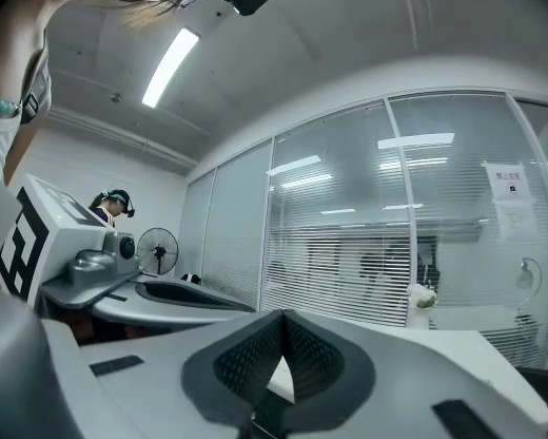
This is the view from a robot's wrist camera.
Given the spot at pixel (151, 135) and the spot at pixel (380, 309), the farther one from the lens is the spot at pixel (151, 135).
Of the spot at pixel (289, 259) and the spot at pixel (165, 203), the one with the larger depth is the spot at pixel (165, 203).
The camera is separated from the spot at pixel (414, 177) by 72 centimetres.
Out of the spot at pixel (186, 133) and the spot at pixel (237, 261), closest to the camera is the spot at pixel (237, 261).
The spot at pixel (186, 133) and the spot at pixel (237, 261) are 297 centimetres apart.
